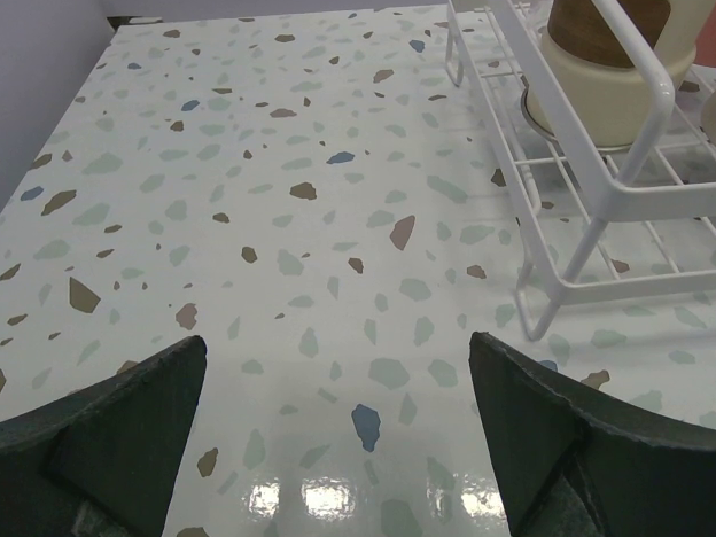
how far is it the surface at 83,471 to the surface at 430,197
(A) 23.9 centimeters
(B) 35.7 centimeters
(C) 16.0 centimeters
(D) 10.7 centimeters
A
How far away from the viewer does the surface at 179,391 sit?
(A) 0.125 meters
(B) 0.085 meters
A
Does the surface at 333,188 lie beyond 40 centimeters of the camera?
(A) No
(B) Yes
A
